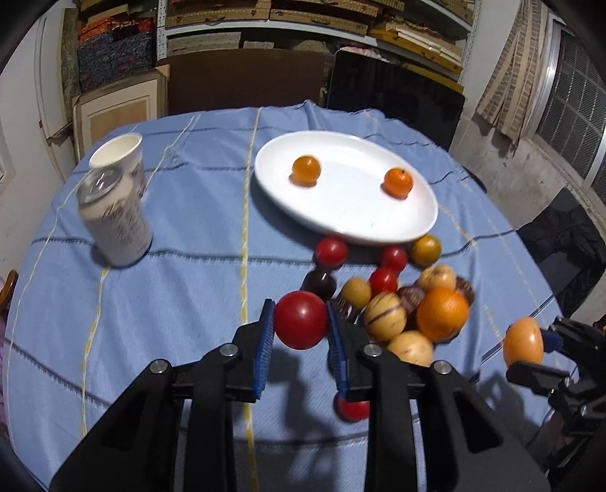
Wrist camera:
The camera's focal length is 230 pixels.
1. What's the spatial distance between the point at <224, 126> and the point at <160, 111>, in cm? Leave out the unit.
84.2
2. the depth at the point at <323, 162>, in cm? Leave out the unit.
34.8
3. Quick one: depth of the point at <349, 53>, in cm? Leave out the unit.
85.1
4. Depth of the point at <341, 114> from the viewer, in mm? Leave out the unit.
543
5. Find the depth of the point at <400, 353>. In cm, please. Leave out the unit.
15.6
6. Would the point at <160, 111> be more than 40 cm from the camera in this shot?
Yep
